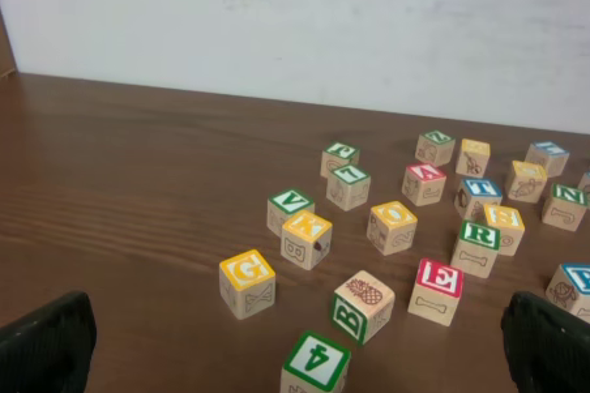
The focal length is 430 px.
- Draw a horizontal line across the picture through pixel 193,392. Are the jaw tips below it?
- No.
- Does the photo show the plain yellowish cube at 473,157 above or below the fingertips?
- The plain yellowish cube at 473,157 appears above the fingertips in the photo.
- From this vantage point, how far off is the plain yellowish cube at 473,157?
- About 458 mm.
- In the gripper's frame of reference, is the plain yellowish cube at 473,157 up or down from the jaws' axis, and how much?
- Shift 121 mm down.
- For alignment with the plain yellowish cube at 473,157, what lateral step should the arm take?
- Best guess: 192 mm right.
